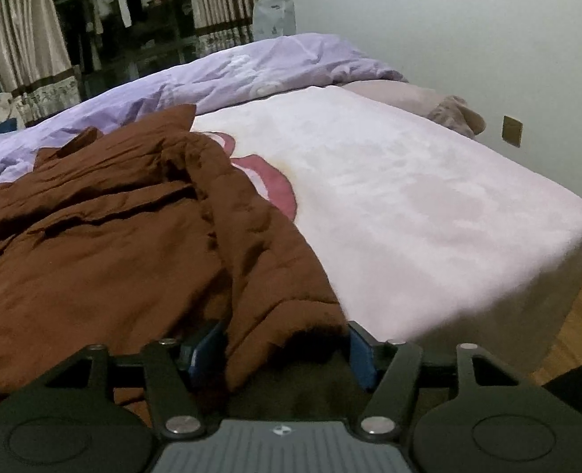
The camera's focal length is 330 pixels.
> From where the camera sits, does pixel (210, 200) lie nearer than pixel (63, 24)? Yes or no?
Yes.
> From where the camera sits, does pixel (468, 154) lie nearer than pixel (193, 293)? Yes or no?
No.
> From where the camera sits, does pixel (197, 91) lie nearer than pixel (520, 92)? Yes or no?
Yes.
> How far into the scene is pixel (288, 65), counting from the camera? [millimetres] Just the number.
746
